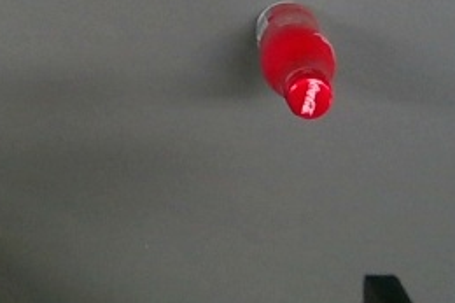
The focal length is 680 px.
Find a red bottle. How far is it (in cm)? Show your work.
Pixel: (298, 55)
Edge pixels: (264, 76), (330, 43)
Size in the image = √((330 − 264)² + (76 − 43)²) = 74 px
Actual size ≈ 5.0 cm
Distance from the camera = focal length × actual size / size in the image = 680 × 5.0 / 74 = 45.9 cm
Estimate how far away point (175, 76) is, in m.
0.601
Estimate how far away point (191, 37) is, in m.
0.592
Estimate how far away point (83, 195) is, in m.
0.633
